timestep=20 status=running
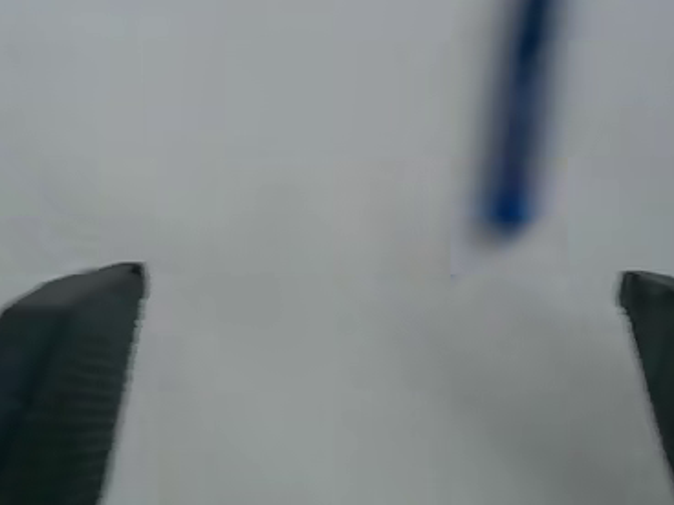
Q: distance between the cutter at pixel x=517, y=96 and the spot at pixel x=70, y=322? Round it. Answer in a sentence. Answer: The real-world distance between the cutter at pixel x=517, y=96 and the spot at pixel x=70, y=322 is approximately 0.16 m.
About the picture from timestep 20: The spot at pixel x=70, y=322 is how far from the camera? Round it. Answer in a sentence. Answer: The spot at pixel x=70, y=322 sits 0.07 m from the camera.
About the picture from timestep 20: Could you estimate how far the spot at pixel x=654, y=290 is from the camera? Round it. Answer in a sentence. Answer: In camera coordinates, the spot at pixel x=654, y=290 has a depth of 0.09 m.
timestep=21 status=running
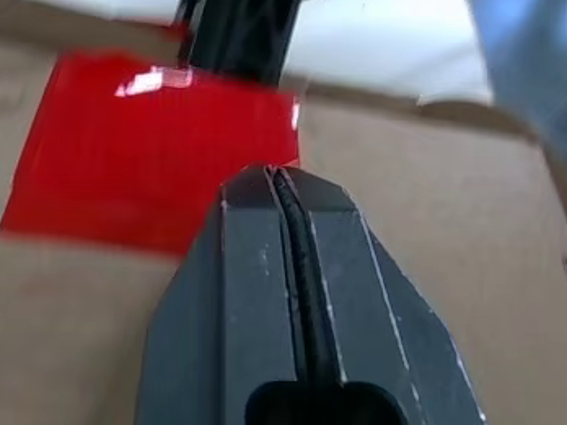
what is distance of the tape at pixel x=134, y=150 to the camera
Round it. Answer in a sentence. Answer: Looking through the camera, the tape at pixel x=134, y=150 is about 0.11 m away.
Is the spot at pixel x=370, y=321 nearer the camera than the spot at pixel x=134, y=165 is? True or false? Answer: True
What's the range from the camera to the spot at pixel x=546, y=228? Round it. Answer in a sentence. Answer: The distance between the lens and the spot at pixel x=546, y=228 is 0.13 m.
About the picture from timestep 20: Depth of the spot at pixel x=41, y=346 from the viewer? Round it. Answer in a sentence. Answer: The estimated depth of the spot at pixel x=41, y=346 from the camera is 0.07 m.
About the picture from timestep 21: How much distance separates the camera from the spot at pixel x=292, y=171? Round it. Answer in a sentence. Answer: As far as I can tell, the spot at pixel x=292, y=171 is 0.10 m from the camera.
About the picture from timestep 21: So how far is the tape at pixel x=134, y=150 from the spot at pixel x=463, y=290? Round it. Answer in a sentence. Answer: As the crow flies, the tape at pixel x=134, y=150 to the spot at pixel x=463, y=290 is 0.06 m.
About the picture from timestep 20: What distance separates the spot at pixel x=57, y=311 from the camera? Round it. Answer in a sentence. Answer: Along the camera's viewing axis, the spot at pixel x=57, y=311 is 0.07 m out.
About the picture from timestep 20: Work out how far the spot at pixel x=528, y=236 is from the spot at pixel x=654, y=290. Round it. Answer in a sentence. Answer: Taking depth into account, the spot at pixel x=528, y=236 and the spot at pixel x=654, y=290 are 0.08 m apart.
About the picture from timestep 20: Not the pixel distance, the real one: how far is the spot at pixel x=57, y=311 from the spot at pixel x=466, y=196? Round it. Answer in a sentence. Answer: The distance from the spot at pixel x=57, y=311 to the spot at pixel x=466, y=196 is 0.13 m.
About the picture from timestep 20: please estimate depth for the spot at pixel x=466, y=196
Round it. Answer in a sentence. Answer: The distance between the lens and the spot at pixel x=466, y=196 is 0.19 m.
